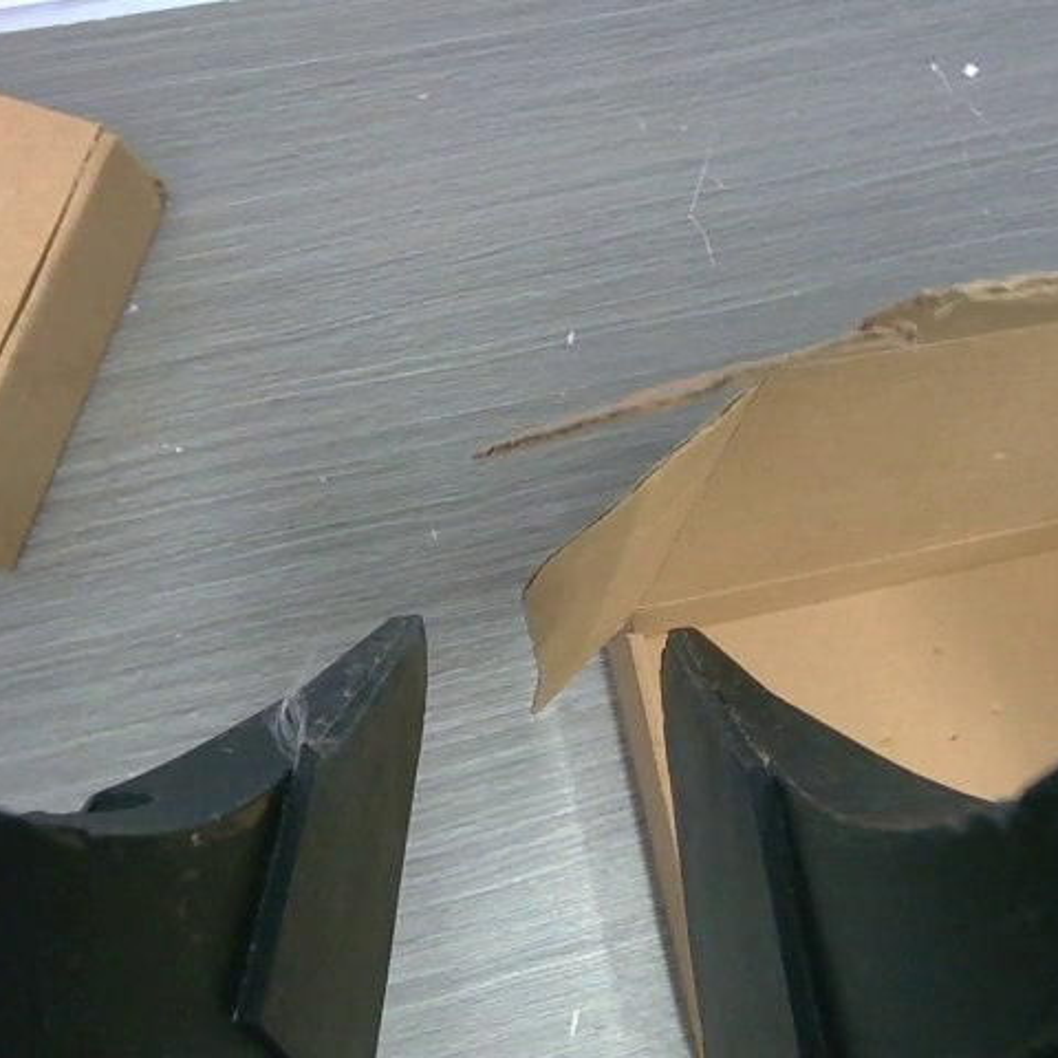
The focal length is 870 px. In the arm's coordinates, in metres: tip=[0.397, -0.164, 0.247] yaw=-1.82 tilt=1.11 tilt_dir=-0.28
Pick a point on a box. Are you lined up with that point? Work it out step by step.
Box: at (1, 219)
Spot straight below the gripper: (504, 690)
Error right in the picture ≈ -0.203 m
Error up in the picture ≈ 0.174 m
Picture right, in the arm's axes = (cos(yaw), sin(yaw)) = (cos(-1.82), sin(-1.82)) = (-0.247, -0.969)
Picture up, in the arm's axes = (-sin(yaw), cos(yaw)) = (0.969, -0.247)
Move = error right × picture right + error up × picture up = -0.203 × (-0.247, -0.969) + 0.174 × (0.969, -0.247) = (0.219, 0.154) m
Target = tip + move = (0.397, -0.164) + (0.219, 0.154) = (0.616, -0.010) m
Distance to move = √(0.219² + 0.154²) = 0.268 m
Lined up (within 0.02 m)? 0.268 ≥ 0.02, so no
